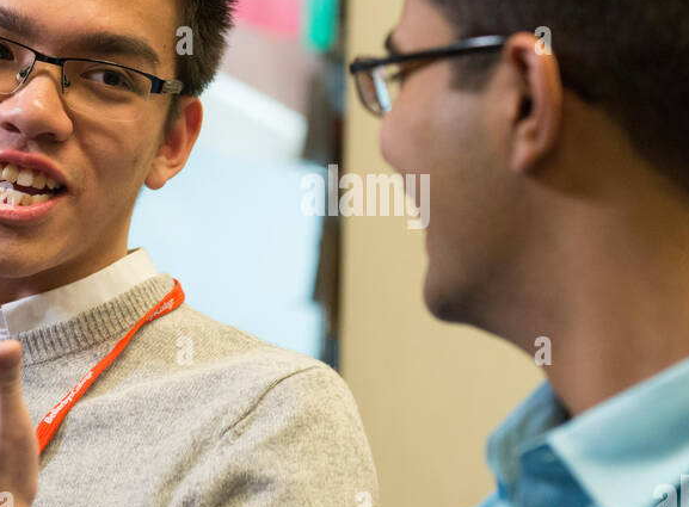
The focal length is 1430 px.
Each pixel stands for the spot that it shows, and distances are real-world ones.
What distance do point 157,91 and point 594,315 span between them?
0.72m

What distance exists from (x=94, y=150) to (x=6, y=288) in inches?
6.9

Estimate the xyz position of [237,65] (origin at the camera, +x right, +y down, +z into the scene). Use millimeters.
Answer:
(-441, -775, 5874)

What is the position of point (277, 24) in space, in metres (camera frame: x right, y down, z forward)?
(-0.29, -0.99, 6.16)

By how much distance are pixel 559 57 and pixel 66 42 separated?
0.68 meters

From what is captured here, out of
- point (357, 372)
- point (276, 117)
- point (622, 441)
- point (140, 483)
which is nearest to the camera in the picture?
point (622, 441)

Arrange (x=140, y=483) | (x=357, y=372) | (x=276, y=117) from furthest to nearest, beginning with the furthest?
(x=276, y=117) > (x=357, y=372) > (x=140, y=483)

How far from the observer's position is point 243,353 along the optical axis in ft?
4.71

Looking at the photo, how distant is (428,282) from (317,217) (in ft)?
12.2

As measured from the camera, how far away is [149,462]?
4.24ft

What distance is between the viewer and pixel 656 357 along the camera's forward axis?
83 centimetres

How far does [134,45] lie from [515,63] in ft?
2.15

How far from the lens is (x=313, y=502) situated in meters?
1.25

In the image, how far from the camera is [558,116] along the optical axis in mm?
832

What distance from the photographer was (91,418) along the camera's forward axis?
135cm

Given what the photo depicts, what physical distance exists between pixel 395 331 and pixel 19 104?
1760 mm

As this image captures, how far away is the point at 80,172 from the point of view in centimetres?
139

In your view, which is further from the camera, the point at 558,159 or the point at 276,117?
the point at 276,117

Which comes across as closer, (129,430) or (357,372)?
(129,430)

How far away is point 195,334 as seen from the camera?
4.78 feet

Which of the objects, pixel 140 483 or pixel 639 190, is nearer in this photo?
pixel 639 190

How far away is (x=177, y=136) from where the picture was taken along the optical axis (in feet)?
5.03

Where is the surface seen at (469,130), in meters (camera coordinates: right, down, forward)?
(0.08, -0.08, 0.87)
